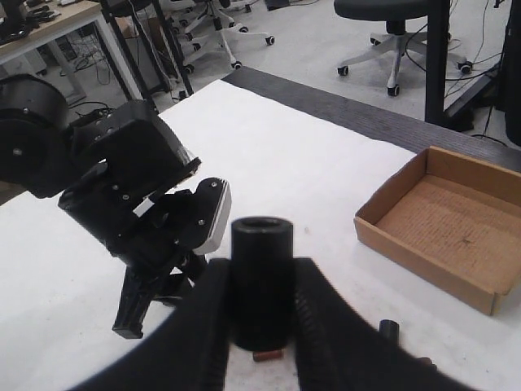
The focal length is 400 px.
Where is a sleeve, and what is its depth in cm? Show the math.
Location: (263, 245)
Endpoints: (261, 217), (261, 351)
Size in the image = 351 - 217 = 134 px
Actual size ≈ 3.5 cm
Distance from the camera = focal length × actual size / size in the image = 400 × 3.5 / 134 = 10.4 cm
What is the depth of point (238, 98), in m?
0.802
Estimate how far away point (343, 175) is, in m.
0.562
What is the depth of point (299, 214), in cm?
52.4
